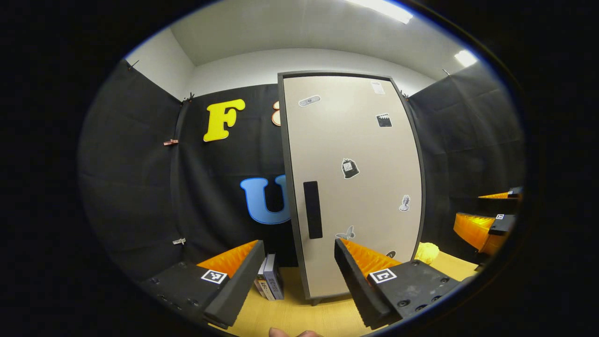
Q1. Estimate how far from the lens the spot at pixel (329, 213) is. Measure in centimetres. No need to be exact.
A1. Depth: 33 centimetres.

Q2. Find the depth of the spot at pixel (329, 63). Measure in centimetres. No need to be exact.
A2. 94 centimetres from the camera.

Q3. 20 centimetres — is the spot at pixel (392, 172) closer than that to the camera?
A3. No.

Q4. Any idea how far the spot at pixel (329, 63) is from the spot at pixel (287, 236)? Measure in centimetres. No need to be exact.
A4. They're about 149 centimetres apart.

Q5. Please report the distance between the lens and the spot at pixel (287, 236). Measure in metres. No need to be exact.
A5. 0.77 metres or so.

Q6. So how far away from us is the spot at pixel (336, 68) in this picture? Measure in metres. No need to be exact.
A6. Somewhere near 0.94 metres.

